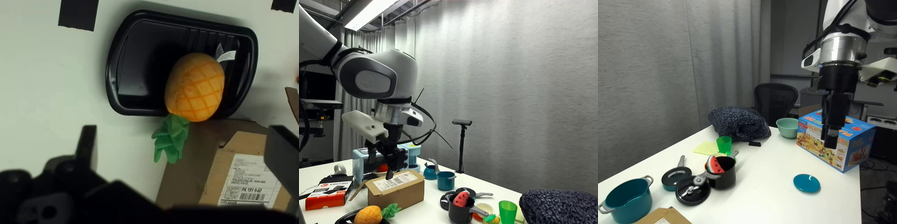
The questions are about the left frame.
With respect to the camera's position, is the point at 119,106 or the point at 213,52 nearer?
the point at 119,106

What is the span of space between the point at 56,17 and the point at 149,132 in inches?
9.58

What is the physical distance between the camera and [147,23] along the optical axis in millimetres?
448

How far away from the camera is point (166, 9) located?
0.459 meters

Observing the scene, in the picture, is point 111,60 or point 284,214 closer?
point 284,214

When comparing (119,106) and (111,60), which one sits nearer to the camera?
(111,60)

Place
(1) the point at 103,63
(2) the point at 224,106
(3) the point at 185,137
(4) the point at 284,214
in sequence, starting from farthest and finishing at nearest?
(2) the point at 224,106, (3) the point at 185,137, (1) the point at 103,63, (4) the point at 284,214

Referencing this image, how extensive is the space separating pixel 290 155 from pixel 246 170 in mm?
360

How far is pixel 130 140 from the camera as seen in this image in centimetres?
52.4

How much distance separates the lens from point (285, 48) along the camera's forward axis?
576mm

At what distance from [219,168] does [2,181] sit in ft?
1.311

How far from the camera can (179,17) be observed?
0.446 m

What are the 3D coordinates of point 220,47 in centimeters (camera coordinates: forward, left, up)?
(50.9, -11.3, 10.3)

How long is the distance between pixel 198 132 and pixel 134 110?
4.29 inches

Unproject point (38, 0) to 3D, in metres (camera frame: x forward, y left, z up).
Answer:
(0.384, 0.143, 0.143)

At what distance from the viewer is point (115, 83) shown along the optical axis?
17.34 inches

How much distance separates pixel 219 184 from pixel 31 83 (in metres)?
0.310

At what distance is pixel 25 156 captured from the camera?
1.505ft

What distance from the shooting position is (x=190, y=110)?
44.9 cm

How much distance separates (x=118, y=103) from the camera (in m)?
0.455

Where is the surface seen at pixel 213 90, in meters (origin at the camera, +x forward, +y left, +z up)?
(0.439, -0.086, 0.030)

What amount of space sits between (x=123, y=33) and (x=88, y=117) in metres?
0.142

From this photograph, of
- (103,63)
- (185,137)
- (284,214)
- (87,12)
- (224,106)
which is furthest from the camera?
(224,106)
